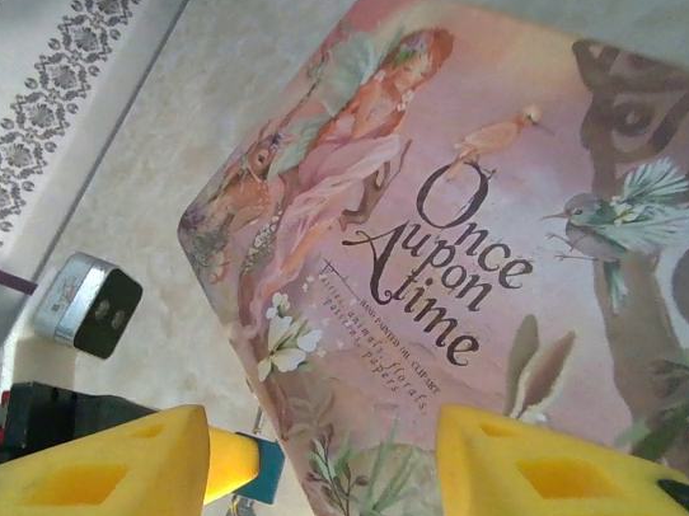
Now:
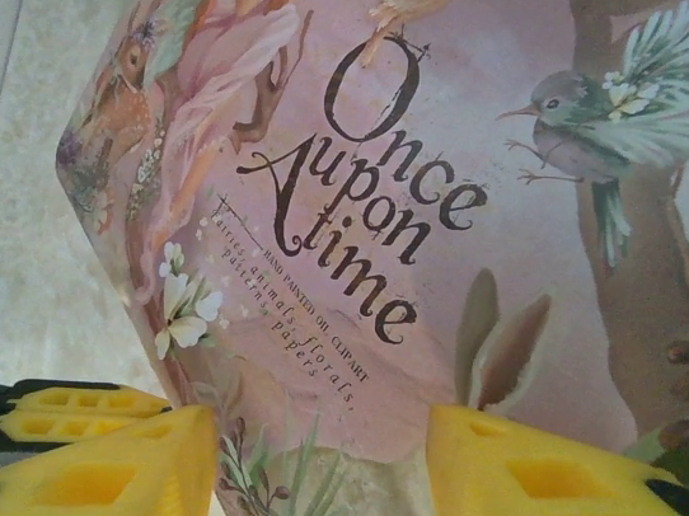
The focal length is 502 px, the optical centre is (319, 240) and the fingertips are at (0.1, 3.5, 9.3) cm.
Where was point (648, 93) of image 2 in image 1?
[638, 210]
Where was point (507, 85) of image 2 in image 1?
[548, 199]
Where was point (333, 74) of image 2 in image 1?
[424, 182]
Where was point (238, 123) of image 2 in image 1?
[346, 210]
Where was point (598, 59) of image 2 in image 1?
[607, 187]
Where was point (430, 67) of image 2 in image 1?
[496, 184]
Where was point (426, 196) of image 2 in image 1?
[489, 266]
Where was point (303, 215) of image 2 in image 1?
[394, 276]
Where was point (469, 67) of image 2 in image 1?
[523, 186]
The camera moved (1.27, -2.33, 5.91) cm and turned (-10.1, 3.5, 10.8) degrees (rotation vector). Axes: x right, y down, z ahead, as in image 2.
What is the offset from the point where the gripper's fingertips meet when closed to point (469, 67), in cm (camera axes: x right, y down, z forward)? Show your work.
Same point in image 1: (523, 186)
Lens distortion: small
Corrected for the turn = (523, 186) rotated by (10.1, -3.5, -10.8) degrees = (474, 61)
Parallax in y = 61 - 67 = -6 px, too small to triangulate
Depth by eye ≈ 10.4 cm
Right of the camera = (x - centre x) · depth / focal length = (469 - 319) · 10.4 / 502 = 3.1 cm
Down from the camera = (y - centre y) · depth / focal length = (67 - 240) · 10.4 / 502 = -3.6 cm
From the fingertips = (right, down, depth) - fingertips = (3.1, -3.6, 10.4) - (0.1, 3.5, 9.3) = (3.0, -7.1, 1.1) cm
Would the fingertips close on that exact spot? no
